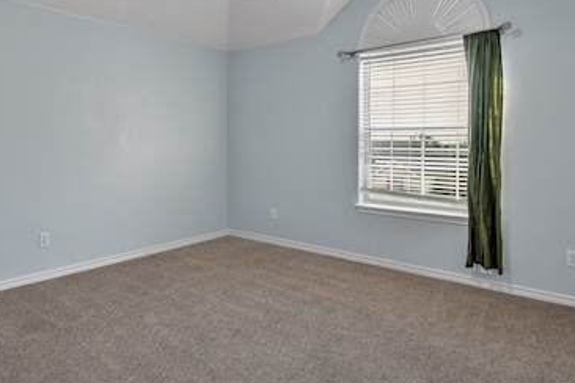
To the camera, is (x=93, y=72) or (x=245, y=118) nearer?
(x=93, y=72)

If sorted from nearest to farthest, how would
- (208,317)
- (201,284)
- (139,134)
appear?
(208,317)
(201,284)
(139,134)

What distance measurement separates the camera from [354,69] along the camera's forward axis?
4138 millimetres

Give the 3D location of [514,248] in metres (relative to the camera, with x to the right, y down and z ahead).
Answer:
(1.78, 0.43, 3.42)

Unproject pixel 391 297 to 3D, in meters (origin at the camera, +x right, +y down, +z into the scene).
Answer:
(0.80, 0.80, 3.36)

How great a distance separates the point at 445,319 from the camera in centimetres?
298

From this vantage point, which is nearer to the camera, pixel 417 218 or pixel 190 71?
pixel 417 218

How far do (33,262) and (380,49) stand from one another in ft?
12.1

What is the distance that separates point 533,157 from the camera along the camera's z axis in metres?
3.27

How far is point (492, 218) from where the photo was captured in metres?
3.38

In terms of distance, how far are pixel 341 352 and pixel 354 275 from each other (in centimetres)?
141

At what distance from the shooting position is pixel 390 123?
400 centimetres

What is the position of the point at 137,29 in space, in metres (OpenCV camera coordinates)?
(-1.58, -1.71, 4.08)

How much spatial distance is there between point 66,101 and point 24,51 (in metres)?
0.53

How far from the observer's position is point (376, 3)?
3.87 m

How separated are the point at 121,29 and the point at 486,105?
11.4ft

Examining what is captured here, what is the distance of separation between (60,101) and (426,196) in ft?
11.3

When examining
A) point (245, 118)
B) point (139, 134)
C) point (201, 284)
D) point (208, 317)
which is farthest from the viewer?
point (245, 118)

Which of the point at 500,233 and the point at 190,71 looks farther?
the point at 190,71

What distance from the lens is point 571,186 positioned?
125 inches

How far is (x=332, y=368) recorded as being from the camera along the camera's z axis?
7.67ft

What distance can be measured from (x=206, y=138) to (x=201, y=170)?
0.39 meters

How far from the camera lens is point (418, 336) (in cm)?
272
